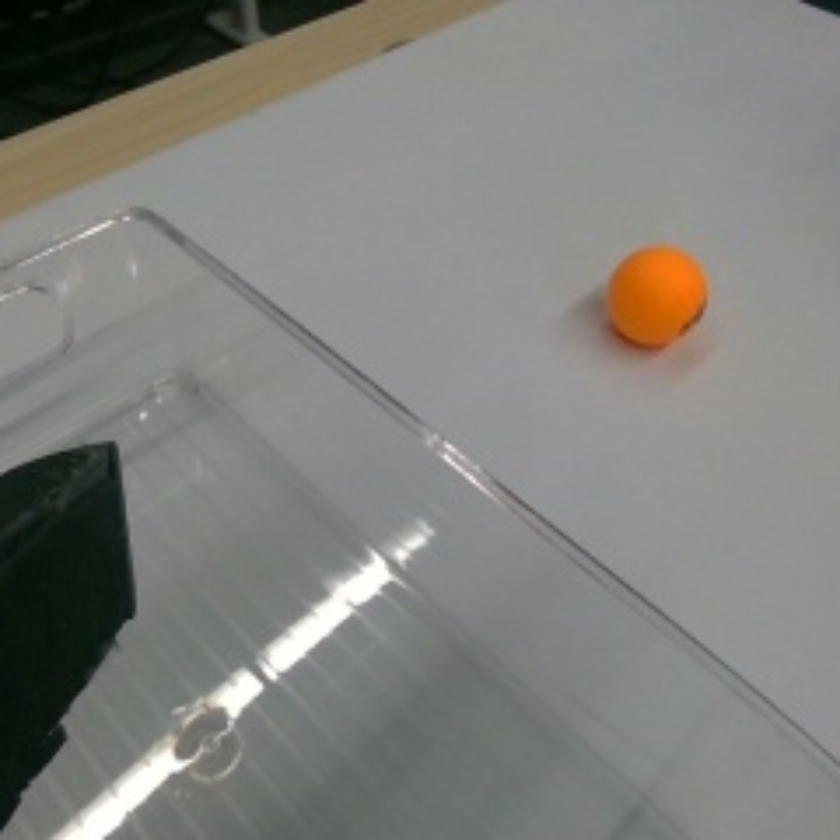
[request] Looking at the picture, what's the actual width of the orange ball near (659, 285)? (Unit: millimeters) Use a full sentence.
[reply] The width across the orange ball near (659, 285) works out to 38 mm.
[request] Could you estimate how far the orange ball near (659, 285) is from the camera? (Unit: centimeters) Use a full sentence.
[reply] Measured from the camera, the orange ball near (659, 285) is 30.3 cm away.
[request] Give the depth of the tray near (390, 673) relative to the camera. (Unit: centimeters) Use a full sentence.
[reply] Along the camera's viewing axis, the tray near (390, 673) is 23.4 cm out.
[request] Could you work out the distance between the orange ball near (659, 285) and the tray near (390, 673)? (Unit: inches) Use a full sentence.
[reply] The distance separating the orange ball near (659, 285) and the tray near (390, 673) is roughly 7.1 in.
